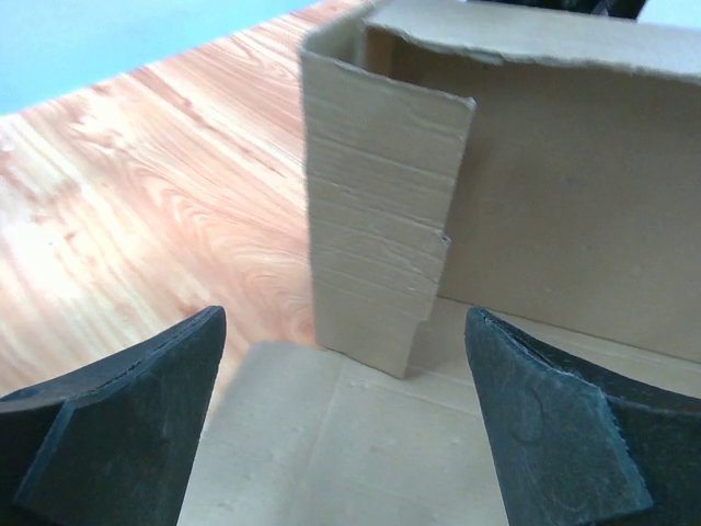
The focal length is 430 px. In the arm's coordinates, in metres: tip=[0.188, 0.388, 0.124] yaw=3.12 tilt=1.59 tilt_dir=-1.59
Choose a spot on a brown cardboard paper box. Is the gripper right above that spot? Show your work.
Brown cardboard paper box: pixel (505, 153)
Going straight down, the gripper lands at: (331, 431)
Error right in the image ≈ 0.081 m
Error up in the image ≈ 0.087 m
Image right, in the arm's axes = (cos(yaw), sin(yaw)) = (cos(3.12), sin(3.12)) = (-1.000, 0.022)
Image up, in the arm's axes = (-sin(yaw), cos(yaw)) = (-0.022, -1.000)
Move = error right × image right + error up × image up = 0.081 × (-1.000, 0.022) + 0.087 × (-0.022, -1.000) = (-0.083, -0.085) m
Target = tip + move = (0.188, 0.388) + (-0.083, -0.085) = (0.105, 0.303) m
Distance to move = √((-0.083)² + (-0.085)²) = 0.119 m
Lined up (within 0.02 m)? 0.119 ≥ 0.02, so no
